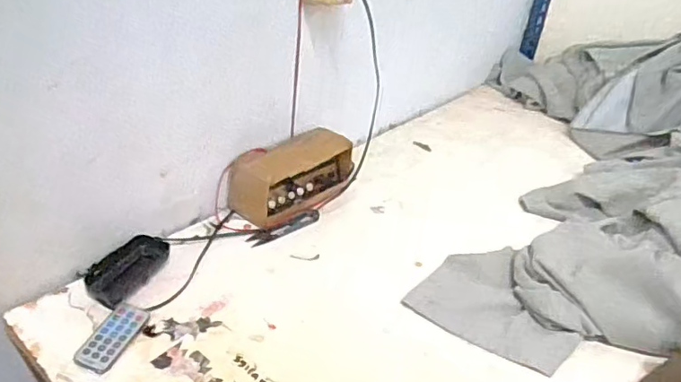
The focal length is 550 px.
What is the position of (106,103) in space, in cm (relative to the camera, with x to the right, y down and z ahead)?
(-25.0, -9.3, 57.0)

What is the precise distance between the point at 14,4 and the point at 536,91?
941mm

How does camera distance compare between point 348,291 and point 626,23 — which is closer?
point 348,291

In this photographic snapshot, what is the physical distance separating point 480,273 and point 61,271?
49.8cm

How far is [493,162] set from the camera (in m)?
0.942

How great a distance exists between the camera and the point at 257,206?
71.6 centimetres

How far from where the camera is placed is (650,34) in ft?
3.845

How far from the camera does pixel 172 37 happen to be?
0.610 metres

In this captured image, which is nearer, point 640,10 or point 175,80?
point 175,80

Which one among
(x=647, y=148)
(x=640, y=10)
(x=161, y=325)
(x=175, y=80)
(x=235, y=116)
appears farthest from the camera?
(x=640, y=10)

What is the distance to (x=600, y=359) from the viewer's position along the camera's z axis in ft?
1.964

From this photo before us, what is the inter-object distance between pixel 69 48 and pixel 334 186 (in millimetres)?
406

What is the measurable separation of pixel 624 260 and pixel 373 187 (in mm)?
341

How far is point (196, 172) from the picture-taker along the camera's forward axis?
700 millimetres

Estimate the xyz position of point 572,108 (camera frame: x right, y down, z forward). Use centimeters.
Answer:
(42.3, -14.8, 108.1)

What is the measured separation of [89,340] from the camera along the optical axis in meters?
0.523

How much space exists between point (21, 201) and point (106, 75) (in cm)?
15.7

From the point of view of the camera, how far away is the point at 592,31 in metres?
1.229

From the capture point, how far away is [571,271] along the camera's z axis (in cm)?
62.9

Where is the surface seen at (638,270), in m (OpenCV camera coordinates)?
(0.310, 0.085, 0.611)

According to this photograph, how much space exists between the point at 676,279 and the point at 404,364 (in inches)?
13.20

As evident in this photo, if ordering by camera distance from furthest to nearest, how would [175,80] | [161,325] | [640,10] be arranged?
[640,10] → [175,80] → [161,325]

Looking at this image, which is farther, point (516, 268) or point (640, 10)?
point (640, 10)
